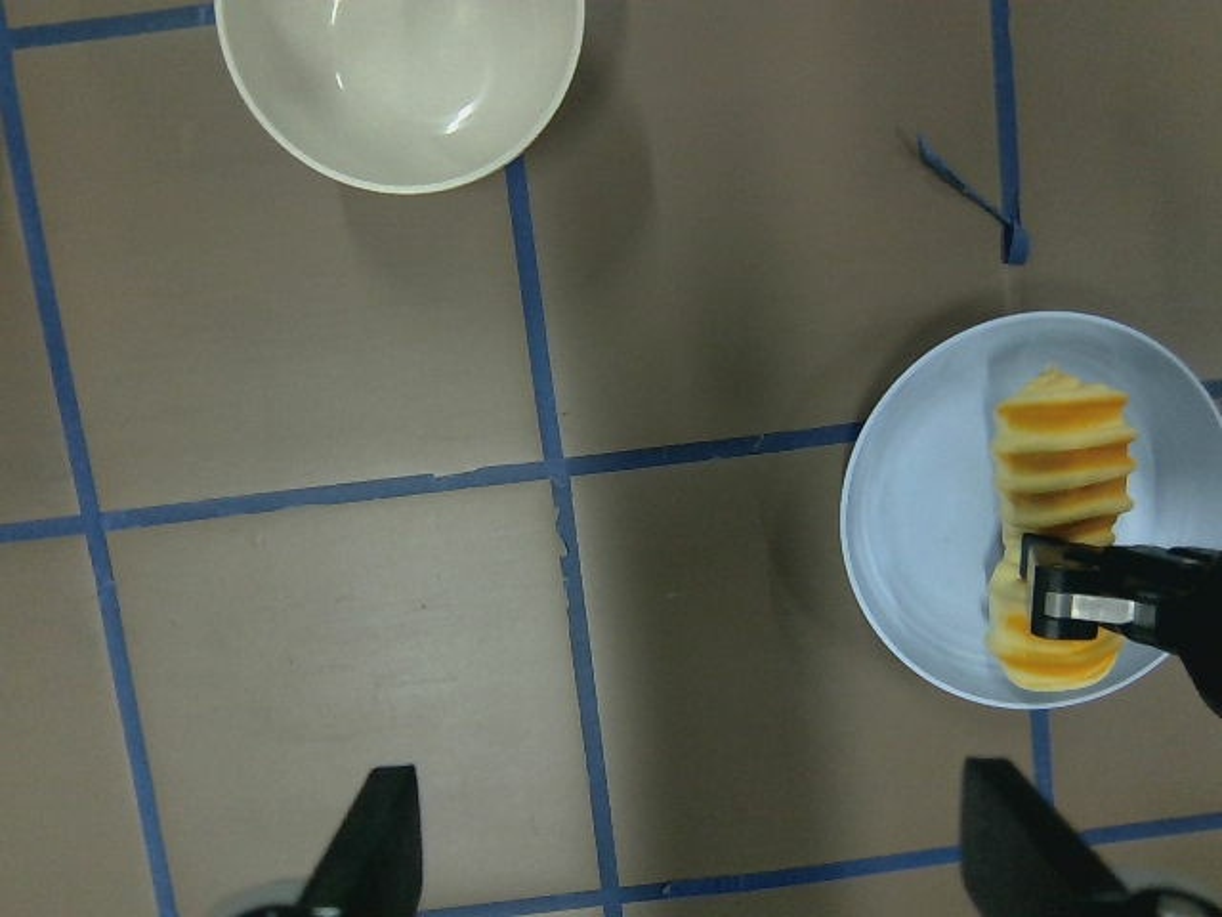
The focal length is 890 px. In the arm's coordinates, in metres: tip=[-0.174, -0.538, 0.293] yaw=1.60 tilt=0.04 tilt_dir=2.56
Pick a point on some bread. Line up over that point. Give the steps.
Bread: at (1060, 478)
Where the gripper would land: (630, 528)
Offset right in the picture ≈ 0.200 m
Offset up in the picture ≈ 0.025 m
Picture right, in the arm's axes = (cos(yaw), sin(yaw)) = (cos(1.60), sin(1.60)) = (-0.029, 1.000)
Picture up, in the arm's axes = (-sin(yaw), cos(yaw)) = (-1.000, -0.029)
Move = offset right * picture right + offset up * picture up = 0.200 * (-0.029, 1.000) + 0.025 * (-1.000, -0.029) = (-0.031, 0.199) m
Goal = tip + move = (-0.174, -0.538) + (-0.031, 0.199) = (-0.205, -0.339) m
Distance to move = sqrt((-0.031)^2 + 0.199^2) = 0.201 m
Lined up to begin with (within 0.02 m)? 0.201 >= 0.02, so no
